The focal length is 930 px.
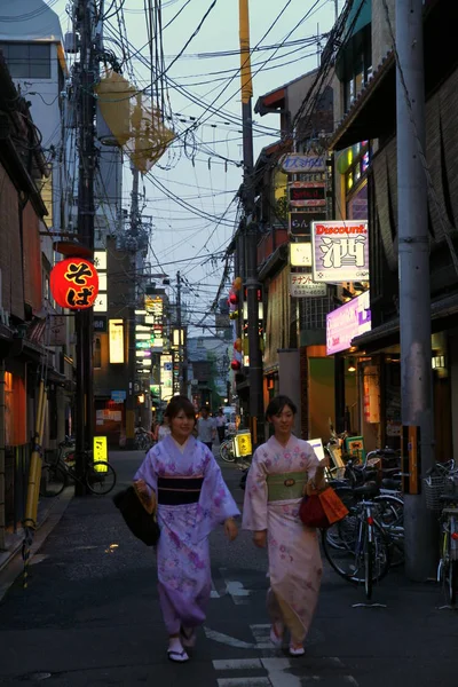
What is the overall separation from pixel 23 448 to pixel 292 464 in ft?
27.8

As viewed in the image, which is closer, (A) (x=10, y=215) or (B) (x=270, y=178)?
(A) (x=10, y=215)

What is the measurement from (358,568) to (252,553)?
3136 millimetres

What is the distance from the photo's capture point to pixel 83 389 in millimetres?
23234

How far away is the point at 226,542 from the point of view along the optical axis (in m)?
13.8

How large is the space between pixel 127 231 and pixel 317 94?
129ft

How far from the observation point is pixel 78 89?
2336 cm

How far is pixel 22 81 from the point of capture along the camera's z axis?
46562 millimetres

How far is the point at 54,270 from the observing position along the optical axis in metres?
22.2

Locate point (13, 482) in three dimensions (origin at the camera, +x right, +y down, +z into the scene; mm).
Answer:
(-3306, 2131, 14211)

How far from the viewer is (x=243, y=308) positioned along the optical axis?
46.0 meters

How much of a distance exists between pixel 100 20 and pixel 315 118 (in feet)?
37.5

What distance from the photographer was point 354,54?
24.0m

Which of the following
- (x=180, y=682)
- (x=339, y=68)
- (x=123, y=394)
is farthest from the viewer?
(x=123, y=394)

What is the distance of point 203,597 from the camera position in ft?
23.4

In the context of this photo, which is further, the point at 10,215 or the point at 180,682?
the point at 10,215

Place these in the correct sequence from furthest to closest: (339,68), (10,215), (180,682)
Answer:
(339,68) → (10,215) → (180,682)

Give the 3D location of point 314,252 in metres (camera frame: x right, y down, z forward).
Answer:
(1.99, -2.12, 21.62)

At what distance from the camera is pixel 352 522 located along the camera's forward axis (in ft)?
37.6

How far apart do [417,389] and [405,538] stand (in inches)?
64.1

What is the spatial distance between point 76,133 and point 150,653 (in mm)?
20555

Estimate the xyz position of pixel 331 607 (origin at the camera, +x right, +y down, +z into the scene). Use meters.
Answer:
(0.98, 2.52, 8.87)

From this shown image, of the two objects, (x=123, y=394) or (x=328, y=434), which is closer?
(x=328, y=434)
